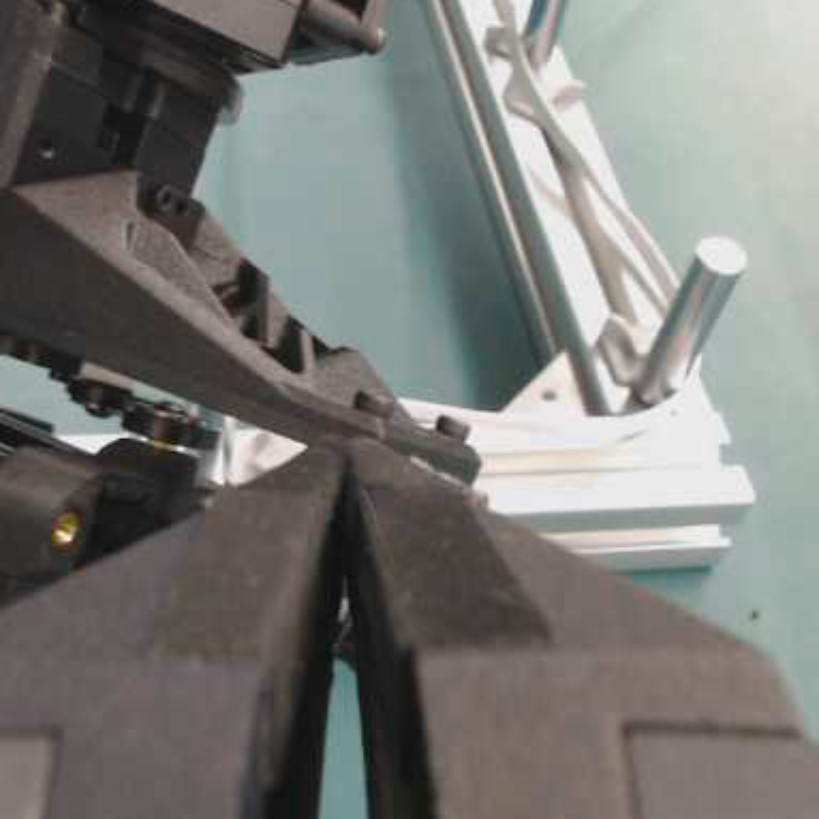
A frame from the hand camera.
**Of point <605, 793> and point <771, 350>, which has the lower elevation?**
point <771, 350>

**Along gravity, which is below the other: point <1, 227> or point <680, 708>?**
point <1, 227>

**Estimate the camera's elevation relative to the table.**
about 28.4 cm

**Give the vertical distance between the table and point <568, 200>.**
about 2.3 cm

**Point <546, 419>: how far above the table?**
about 2.9 cm

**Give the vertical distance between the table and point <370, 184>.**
about 0.0 cm

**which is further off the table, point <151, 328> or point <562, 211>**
point <151, 328>

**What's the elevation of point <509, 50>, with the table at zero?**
about 3.3 cm

